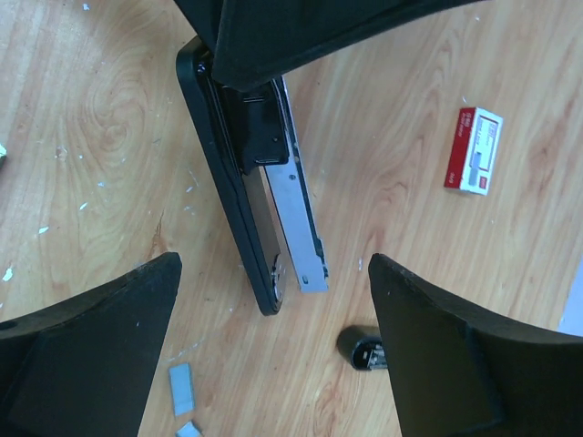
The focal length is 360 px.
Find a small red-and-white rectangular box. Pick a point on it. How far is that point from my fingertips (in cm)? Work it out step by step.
Where the fingertips would meet: at (273, 262), depth ≈ 14.9 cm
Small red-and-white rectangular box: at (478, 129), depth ≈ 29.0 cm
Ahead = object depth - fingertip depth = 29.0 - 14.9 = 14.1 cm
Right of the fingertips ≈ 16.3 cm
Down from the fingertips ≈ -9.1 cm
Straight-line distance = √(ahead² + right² + down²) = √(14.1² + 16.3² + (-9.1)²) = 23.4 cm
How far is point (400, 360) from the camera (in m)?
0.11
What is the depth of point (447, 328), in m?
0.08
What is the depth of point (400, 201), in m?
0.28
